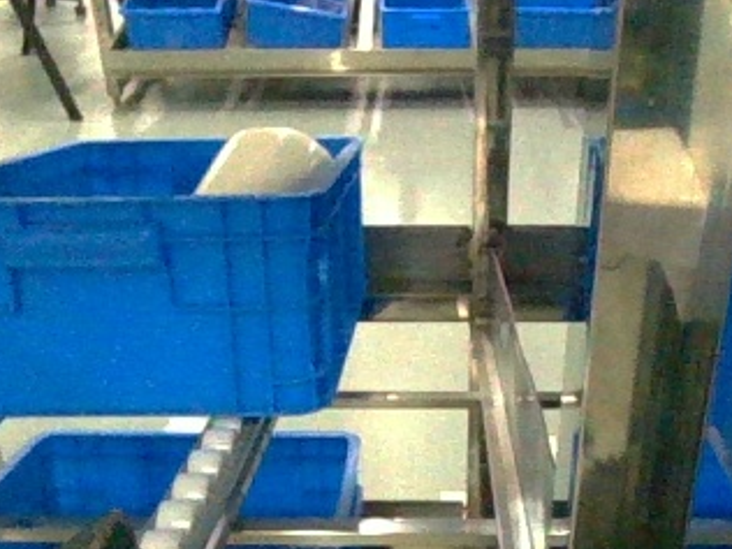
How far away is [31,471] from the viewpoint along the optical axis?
1.19 metres

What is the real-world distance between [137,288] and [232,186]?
28.8 cm

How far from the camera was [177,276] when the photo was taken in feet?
2.15

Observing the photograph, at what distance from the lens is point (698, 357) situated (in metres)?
0.26

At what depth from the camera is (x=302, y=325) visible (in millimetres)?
667

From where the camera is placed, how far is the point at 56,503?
123.5cm

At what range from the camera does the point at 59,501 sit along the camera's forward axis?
123.4cm

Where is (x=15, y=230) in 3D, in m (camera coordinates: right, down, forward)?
(-0.231, -0.028, 0.649)

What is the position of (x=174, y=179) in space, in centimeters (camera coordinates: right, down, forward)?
(-20.5, -10.2, 105.3)

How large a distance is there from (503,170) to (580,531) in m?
0.76

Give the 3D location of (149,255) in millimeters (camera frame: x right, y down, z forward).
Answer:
(-144, -12, 648)

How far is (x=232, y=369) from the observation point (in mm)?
675

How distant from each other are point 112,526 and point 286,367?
1.910 feet

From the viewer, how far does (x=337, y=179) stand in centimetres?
73.3

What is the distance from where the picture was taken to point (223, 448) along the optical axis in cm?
65.7
